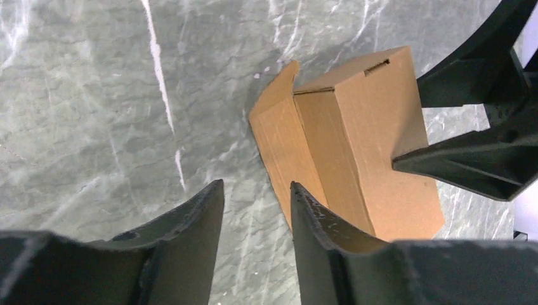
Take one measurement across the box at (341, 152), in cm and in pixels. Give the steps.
Actual size: about 14.3 cm
Edge pixels: (266, 168), (426, 136)
Size in the image = sqrt((426 - 266)^2 + (168 - 136)^2) = 163 px
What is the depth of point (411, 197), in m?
0.24
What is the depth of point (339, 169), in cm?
21.7
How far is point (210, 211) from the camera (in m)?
0.11
